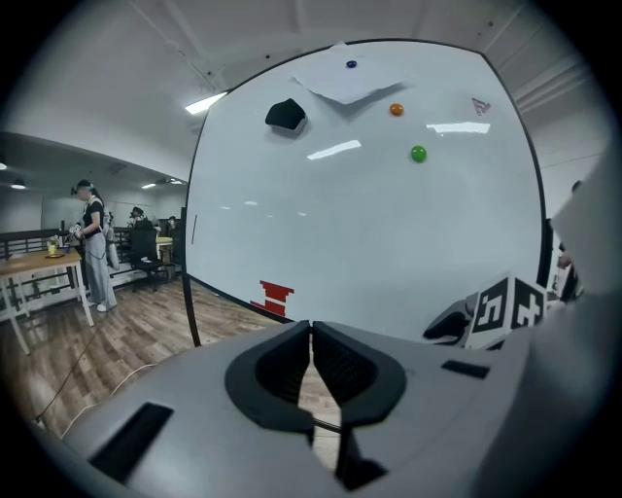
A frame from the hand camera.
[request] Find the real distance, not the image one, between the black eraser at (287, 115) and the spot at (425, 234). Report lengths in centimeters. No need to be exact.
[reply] 41 cm.
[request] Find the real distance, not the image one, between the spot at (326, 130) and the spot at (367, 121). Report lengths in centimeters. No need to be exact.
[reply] 10 cm.
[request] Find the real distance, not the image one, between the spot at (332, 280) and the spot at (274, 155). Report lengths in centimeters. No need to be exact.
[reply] 35 cm.
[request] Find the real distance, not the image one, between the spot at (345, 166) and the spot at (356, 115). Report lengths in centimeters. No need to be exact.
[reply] 14 cm.
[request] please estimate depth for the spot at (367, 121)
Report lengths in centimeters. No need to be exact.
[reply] 25 cm.
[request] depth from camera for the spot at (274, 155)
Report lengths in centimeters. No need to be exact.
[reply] 35 cm.
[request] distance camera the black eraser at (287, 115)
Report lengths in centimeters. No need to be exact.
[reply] 29 cm.
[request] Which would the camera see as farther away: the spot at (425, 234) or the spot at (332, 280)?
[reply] The spot at (332, 280).
